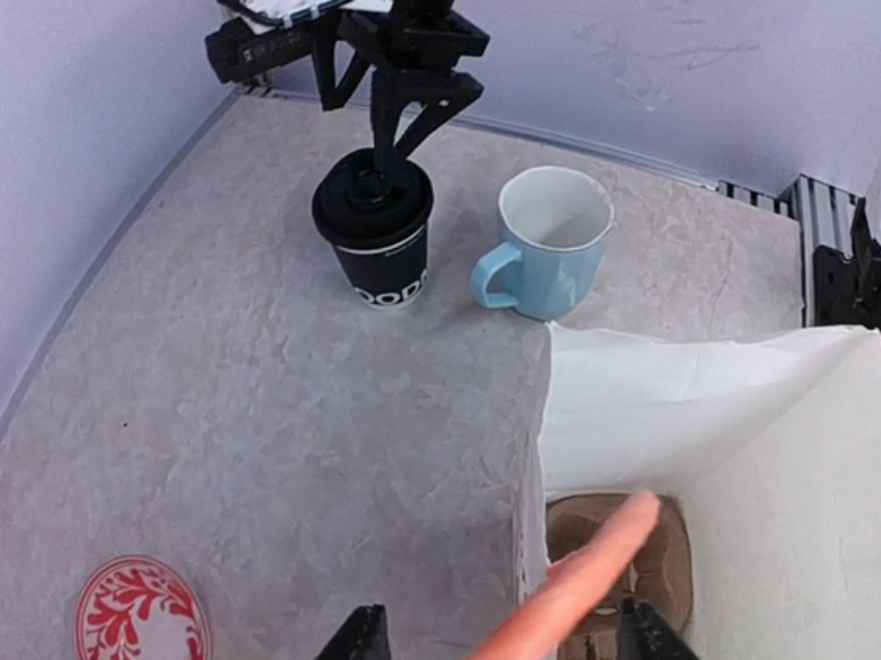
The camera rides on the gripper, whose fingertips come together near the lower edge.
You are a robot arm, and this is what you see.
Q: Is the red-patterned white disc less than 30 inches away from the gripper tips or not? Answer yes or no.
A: Yes.
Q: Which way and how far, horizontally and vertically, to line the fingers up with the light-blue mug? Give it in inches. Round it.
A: Right: 2 inches, up: 0 inches.
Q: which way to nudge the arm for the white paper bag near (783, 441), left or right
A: Right.
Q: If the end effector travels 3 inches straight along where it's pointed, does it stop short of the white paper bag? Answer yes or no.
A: Yes.
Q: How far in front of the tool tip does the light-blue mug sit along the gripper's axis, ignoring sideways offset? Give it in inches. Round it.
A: 14 inches.
